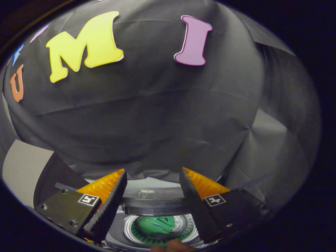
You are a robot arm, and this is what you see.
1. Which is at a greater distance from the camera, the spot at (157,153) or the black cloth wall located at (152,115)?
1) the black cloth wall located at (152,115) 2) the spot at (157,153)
2)
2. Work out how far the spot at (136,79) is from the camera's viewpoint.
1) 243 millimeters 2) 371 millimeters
2)
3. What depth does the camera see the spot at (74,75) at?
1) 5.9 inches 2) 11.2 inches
2)
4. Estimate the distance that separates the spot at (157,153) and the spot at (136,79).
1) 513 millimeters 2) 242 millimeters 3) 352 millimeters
1)
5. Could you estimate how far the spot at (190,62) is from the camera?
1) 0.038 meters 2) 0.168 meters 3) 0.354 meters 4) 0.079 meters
3)
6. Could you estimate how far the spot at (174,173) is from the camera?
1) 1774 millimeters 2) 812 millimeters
2)
